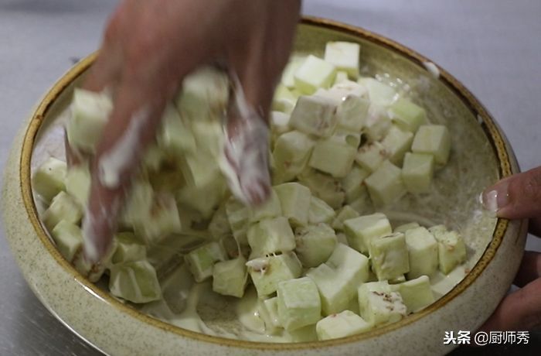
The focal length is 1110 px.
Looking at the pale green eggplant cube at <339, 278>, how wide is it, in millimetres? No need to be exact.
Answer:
Around 21 millimetres
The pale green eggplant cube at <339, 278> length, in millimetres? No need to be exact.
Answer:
Around 33 millimetres
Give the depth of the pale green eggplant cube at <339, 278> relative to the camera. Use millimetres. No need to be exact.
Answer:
Around 511 millimetres
